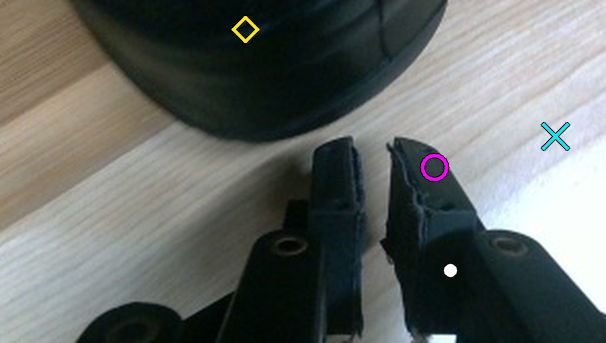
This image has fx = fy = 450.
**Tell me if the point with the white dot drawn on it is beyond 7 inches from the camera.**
No.

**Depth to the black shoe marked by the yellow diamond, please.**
2.9 inches.

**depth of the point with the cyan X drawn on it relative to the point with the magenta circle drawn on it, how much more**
1.3 inches.

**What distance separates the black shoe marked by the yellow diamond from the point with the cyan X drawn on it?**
3.6 inches.

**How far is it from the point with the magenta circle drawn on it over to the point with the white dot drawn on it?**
0.8 inches.

